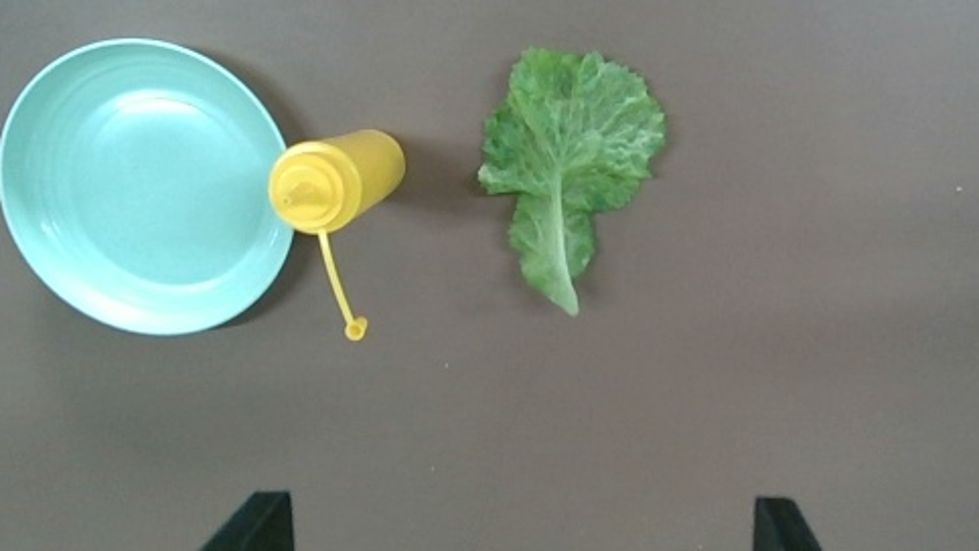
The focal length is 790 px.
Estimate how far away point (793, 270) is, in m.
0.554
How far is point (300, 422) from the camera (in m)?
0.577
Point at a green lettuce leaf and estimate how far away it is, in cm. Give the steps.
Pixel: (574, 134)
Edge pixels: (513, 249), (613, 63)
Span in pixels = √((613 − 513)² + (249 − 63)²) = 211 px
Physical span ≈ 14.1 cm
Depth = focal length × physical span ÷ span in pixels = 790 × 14.1 ÷ 211 = 52.8 cm
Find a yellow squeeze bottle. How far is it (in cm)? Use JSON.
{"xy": [327, 181], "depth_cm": 39.0}
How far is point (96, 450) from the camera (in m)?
0.583
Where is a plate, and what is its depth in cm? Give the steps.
Pixel: (138, 150)
Edge pixels: (129, 38), (157, 333)
Span in pixels = √((157 − 129)² + (333 − 38)²) = 296 px
Physical span ≈ 19.8 cm
Depth = focal length × physical span ÷ span in pixels = 790 × 19.8 ÷ 296 = 52.8 cm
